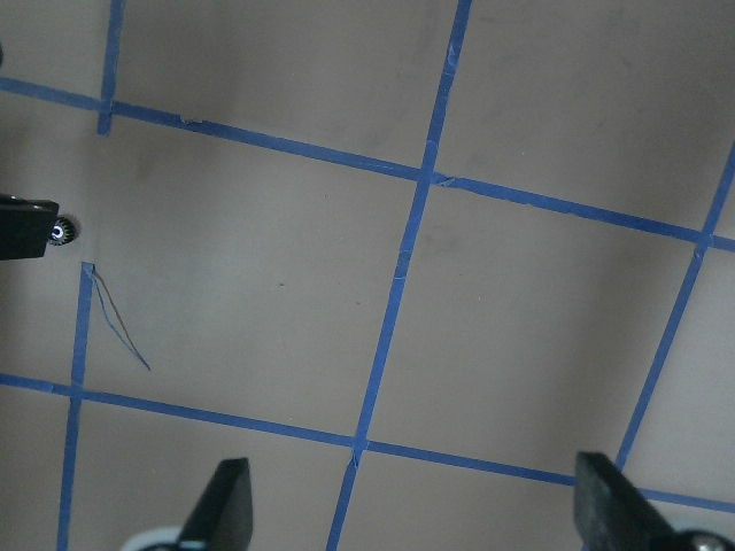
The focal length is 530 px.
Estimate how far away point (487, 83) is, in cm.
40.2
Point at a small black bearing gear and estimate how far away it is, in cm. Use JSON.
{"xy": [62, 232], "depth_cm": 41.2}
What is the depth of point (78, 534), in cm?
48.8
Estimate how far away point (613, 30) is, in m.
0.396
